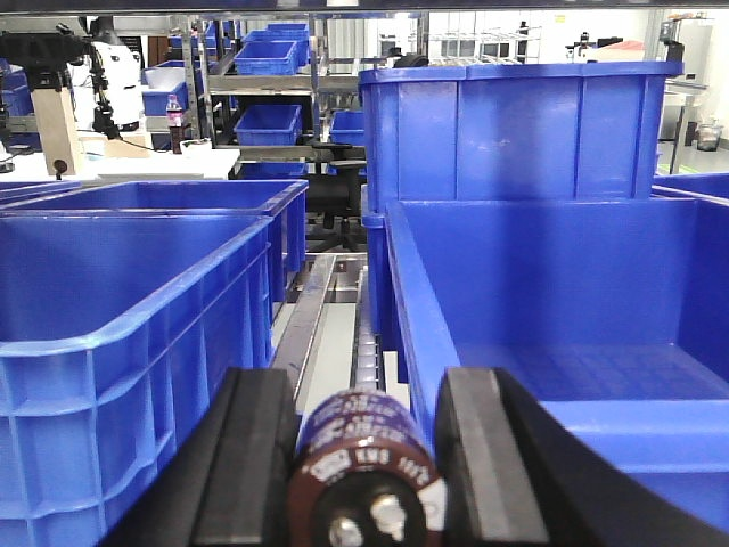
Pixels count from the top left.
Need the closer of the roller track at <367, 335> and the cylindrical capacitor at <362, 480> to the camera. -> The cylindrical capacitor
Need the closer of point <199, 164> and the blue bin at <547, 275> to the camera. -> The blue bin at <547, 275>
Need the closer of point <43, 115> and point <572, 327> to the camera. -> Point <572, 327>
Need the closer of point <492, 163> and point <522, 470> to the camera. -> Point <522, 470>
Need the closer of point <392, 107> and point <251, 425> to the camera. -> Point <251, 425>
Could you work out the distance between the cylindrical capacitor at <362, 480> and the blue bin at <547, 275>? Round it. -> 57 centimetres
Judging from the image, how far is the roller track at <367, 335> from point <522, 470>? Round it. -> 65 centimetres
